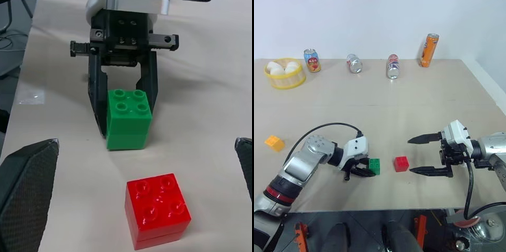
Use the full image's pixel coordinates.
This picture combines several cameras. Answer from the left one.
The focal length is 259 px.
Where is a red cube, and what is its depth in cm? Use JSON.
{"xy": [158, 210], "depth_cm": 14.0}
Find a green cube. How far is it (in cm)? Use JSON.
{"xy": [128, 119], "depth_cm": 17.9}
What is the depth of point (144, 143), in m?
0.202
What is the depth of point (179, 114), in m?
0.234
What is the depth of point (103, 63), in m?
0.228
